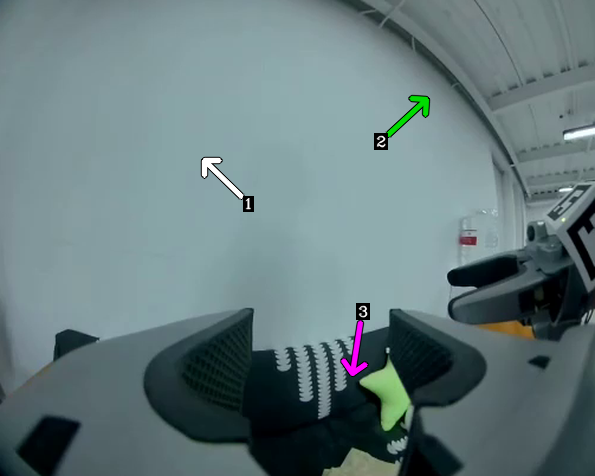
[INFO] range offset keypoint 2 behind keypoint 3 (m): 0.17
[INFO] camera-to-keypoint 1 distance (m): 0.44
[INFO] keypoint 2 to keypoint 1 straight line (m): 1.22
